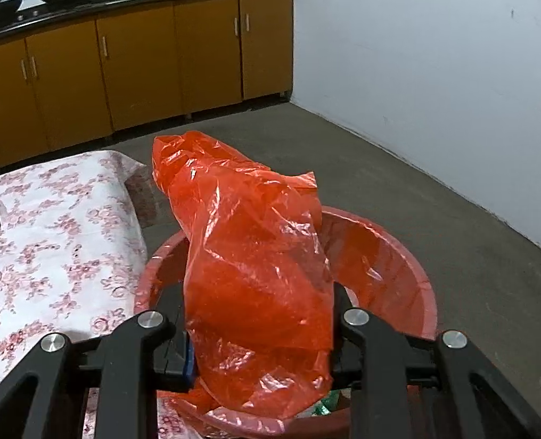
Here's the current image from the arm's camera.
the point at (502, 101) depth from viewpoint = 936 millimetres.
straight-line distance the point at (280, 122) to the point at (399, 432) = 1910 millimetres.
farther of the point at (443, 203) and the point at (124, 271) = The point at (443, 203).
camera-to-point at (280, 122) distance = 1858 millimetres.
